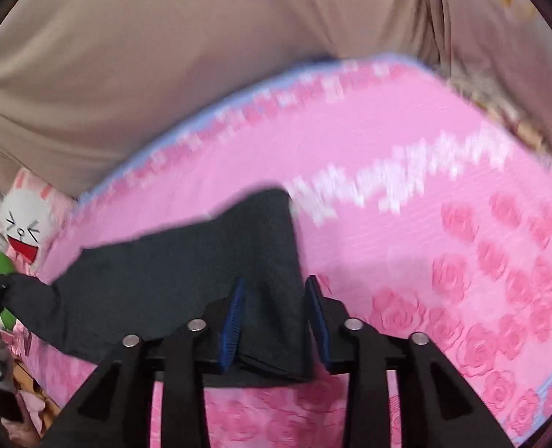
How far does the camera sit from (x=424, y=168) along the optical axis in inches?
6.68

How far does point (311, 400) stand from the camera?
10.0 cm

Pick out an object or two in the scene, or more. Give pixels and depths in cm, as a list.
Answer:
- pants [187,267]: 19.0 cm

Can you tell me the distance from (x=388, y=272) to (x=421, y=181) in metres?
0.092

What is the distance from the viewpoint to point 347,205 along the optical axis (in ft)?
0.598

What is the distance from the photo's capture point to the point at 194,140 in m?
0.403

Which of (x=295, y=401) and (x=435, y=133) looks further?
(x=435, y=133)

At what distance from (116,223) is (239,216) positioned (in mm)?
301

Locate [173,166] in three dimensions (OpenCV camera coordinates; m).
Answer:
(-0.188, -0.105, 0.373)

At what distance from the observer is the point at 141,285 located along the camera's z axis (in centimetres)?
19.7

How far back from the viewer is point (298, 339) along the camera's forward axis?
121 mm

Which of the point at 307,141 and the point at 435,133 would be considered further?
the point at 307,141

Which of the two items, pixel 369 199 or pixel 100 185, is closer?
pixel 369 199

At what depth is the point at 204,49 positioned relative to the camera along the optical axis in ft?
1.052

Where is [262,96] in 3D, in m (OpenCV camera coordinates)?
(-0.026, -0.255, 0.398)

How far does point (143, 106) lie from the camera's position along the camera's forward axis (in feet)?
1.281

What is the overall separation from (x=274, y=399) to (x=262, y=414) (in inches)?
0.54

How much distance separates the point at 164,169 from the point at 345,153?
0.332m
